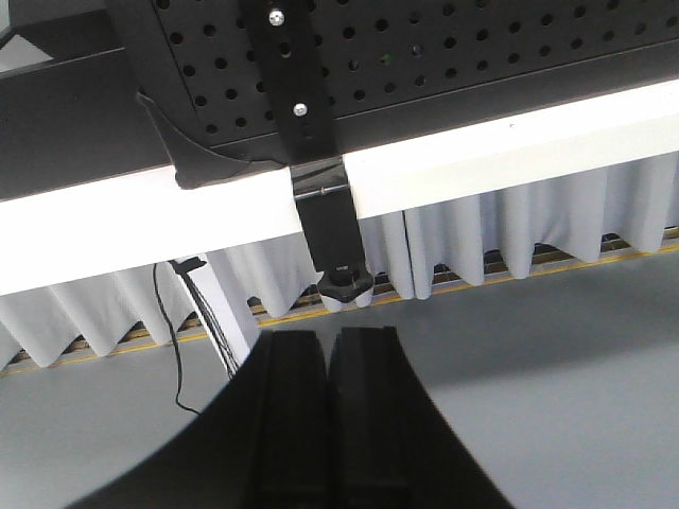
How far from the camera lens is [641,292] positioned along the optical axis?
1.236 metres

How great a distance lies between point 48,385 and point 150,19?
55.41 inches

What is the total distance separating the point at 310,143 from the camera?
0.290 meters

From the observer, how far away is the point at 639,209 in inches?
49.29

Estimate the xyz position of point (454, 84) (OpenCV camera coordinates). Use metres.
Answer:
(0.067, -0.078, 0.278)

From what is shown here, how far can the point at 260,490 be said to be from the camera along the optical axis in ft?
0.222

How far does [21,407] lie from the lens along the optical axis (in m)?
1.342

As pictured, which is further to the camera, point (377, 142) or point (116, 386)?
point (116, 386)

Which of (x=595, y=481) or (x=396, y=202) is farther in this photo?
(x=595, y=481)

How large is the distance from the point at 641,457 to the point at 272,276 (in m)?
0.848

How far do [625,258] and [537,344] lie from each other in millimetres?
363

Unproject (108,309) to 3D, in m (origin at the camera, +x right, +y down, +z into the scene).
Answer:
(-0.576, 0.204, 1.374)

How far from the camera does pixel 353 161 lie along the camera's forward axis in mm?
292

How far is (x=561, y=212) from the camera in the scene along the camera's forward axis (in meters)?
1.274

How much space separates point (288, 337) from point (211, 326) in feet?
2.136

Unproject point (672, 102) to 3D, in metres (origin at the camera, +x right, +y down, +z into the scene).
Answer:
(0.179, -0.068, 0.275)

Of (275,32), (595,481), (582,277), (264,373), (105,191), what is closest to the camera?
(264,373)

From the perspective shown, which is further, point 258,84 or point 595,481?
point 595,481

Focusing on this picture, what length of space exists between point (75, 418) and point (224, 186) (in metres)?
1.228

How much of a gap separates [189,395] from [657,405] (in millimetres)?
1005

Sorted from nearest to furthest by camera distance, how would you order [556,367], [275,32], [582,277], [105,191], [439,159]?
1. [275,32]
2. [439,159]
3. [105,191]
4. [556,367]
5. [582,277]

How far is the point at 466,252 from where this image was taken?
128.3 centimetres

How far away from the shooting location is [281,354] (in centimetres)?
10.0
